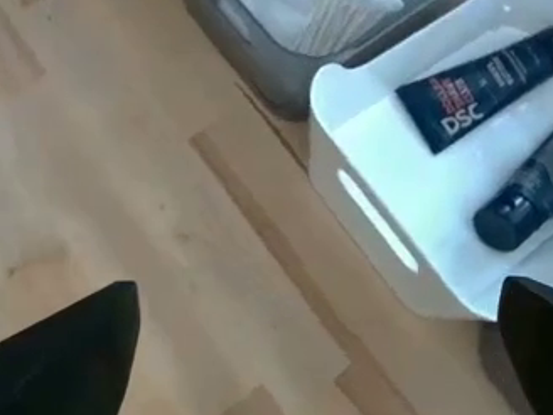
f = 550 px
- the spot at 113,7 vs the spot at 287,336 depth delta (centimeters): 5.4
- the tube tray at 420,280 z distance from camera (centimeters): 24.9
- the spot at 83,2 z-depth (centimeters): 34.4
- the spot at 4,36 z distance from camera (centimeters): 33.3
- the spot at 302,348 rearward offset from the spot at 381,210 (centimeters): 5.5
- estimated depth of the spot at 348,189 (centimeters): 26.6
